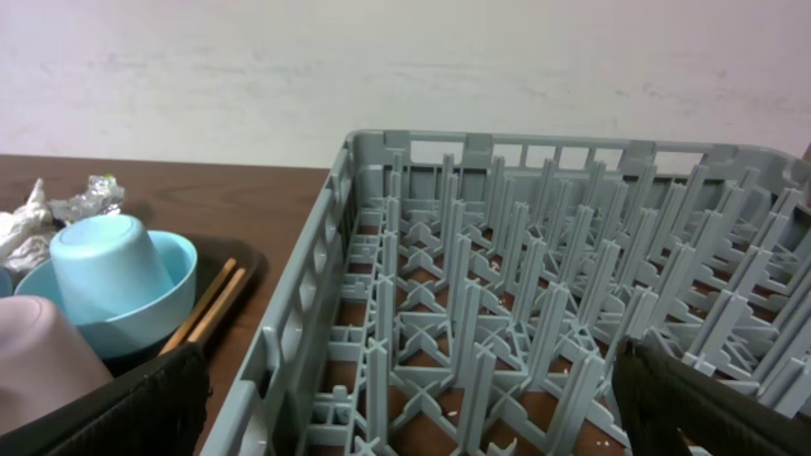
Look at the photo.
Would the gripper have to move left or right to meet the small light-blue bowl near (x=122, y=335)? left
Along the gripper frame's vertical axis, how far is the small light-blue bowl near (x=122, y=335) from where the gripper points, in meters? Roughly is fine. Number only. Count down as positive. 0.11
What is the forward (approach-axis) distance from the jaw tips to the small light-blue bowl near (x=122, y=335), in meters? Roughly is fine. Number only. 0.15
